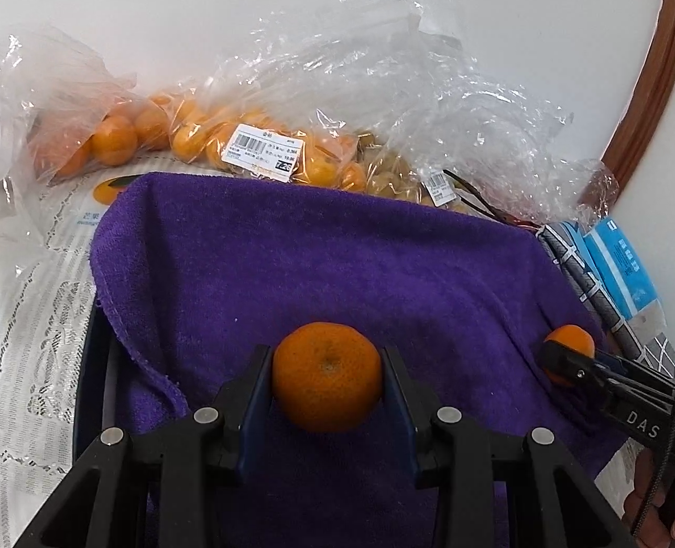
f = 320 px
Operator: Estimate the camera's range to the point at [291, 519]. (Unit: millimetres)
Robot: Approximately 92 mm.
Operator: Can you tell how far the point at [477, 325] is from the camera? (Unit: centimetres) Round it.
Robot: Approximately 20 cm.
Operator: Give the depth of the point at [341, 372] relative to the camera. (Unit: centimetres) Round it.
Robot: Approximately 10 cm.
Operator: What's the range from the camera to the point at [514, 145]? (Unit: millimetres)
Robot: Approximately 348 mm.
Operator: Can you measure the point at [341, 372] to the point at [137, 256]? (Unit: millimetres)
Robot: Approximately 96 mm.
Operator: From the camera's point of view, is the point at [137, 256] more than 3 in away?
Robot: Yes.
